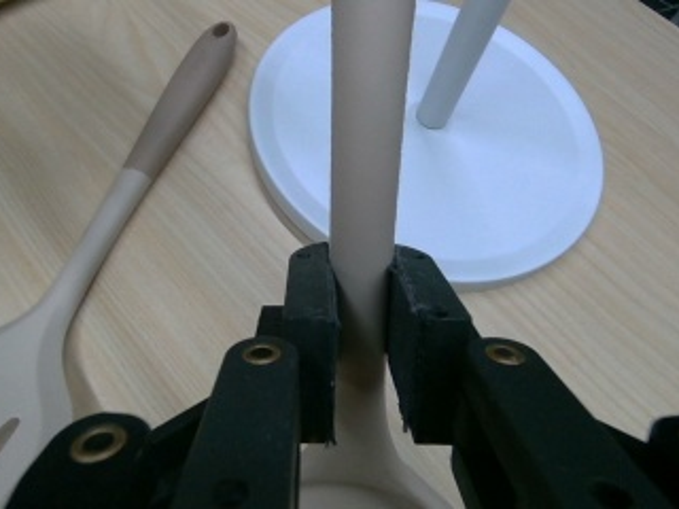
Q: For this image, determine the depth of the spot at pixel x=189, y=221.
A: Roughly 22.7 cm from the viewpoint.
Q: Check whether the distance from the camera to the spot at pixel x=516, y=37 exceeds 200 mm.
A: Yes.
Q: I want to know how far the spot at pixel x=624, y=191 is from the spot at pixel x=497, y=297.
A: It's about 12.0 cm.
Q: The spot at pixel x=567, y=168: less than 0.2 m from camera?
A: No.
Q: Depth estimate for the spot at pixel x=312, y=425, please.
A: The camera is 7.3 cm from the spot at pixel x=312, y=425.
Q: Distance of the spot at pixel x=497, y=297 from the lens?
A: Estimated at 23.8 cm.
